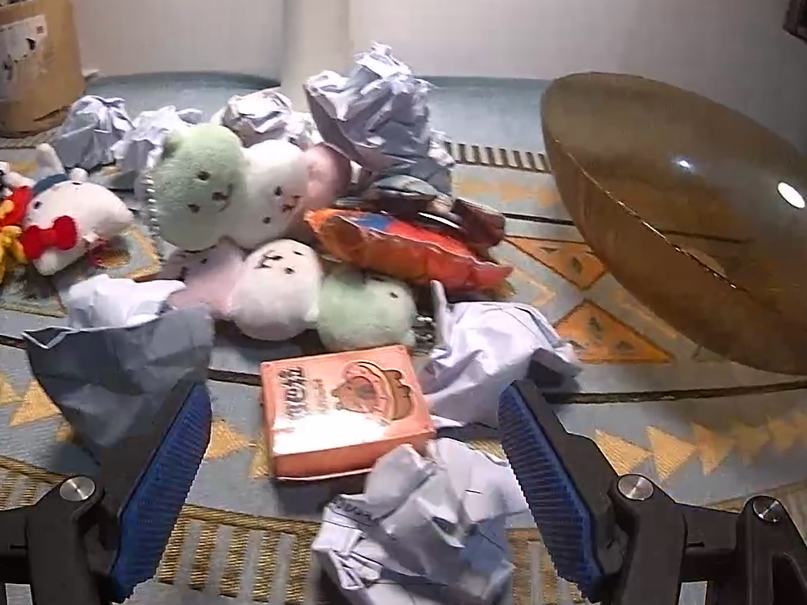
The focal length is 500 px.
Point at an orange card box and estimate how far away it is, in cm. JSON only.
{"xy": [337, 412], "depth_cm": 16.3}
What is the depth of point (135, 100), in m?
0.40
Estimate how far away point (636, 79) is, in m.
0.31
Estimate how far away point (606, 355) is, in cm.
20.9
